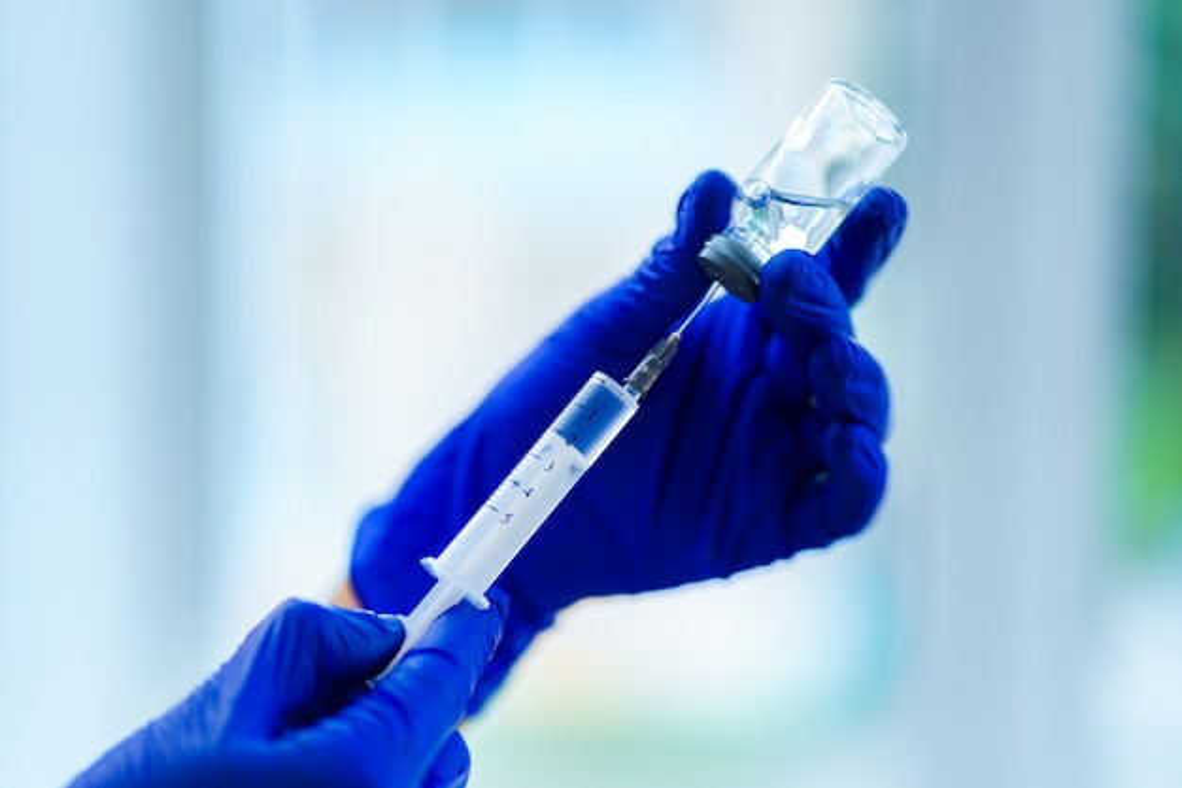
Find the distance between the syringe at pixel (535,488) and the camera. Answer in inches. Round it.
17 inches.
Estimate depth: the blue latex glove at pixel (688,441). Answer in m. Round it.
0.49 metres.
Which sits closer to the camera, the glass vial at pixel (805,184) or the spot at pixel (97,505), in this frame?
The glass vial at pixel (805,184).
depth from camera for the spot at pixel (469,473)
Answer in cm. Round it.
49 centimetres.
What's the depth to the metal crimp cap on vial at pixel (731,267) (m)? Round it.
0.45 metres.
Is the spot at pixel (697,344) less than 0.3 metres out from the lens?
No.
